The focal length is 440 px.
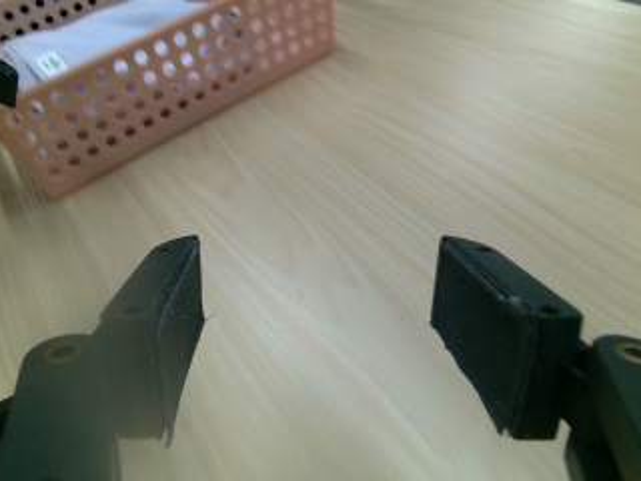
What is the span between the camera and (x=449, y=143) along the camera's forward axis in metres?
0.295

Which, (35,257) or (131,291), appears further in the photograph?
(35,257)

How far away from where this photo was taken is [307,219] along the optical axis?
0.876 feet

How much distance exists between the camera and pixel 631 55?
331 mm

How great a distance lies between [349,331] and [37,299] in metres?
0.190

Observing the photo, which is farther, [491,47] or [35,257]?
[491,47]

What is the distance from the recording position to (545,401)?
0.075 metres

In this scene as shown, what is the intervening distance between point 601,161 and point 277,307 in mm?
208

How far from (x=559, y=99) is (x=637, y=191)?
3.55 inches

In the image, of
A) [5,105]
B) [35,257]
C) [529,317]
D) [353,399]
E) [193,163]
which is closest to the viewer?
[529,317]

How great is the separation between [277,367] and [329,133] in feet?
0.582

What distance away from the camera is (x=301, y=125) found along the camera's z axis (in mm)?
327

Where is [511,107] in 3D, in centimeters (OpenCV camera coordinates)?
(13.0, -9.1, 31.0)

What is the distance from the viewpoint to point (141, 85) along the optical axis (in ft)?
0.961

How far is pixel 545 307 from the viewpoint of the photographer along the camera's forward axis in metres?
0.074

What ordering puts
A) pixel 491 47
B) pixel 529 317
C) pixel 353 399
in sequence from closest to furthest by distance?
1. pixel 529 317
2. pixel 353 399
3. pixel 491 47

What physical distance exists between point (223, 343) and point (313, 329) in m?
0.047

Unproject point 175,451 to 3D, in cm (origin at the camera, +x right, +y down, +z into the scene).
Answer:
(-6.5, 9.5, 18.9)

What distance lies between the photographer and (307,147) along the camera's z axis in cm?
31.0

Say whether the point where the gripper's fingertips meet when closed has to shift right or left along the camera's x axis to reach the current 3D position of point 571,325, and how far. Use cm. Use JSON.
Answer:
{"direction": "right", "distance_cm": 4.1}

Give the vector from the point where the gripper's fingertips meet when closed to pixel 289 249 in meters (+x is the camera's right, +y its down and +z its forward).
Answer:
(-0.017, -0.001, 0.141)

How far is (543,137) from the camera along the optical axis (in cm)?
28.8

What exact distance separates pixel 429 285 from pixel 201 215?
5.82 inches

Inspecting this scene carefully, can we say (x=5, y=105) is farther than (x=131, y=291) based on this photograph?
Yes

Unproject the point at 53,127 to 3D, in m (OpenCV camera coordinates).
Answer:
(-0.178, -0.075, 0.272)

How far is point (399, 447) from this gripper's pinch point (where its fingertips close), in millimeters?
111

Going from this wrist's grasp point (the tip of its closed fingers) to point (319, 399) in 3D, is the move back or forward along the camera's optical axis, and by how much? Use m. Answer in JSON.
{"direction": "forward", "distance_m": 0.085}
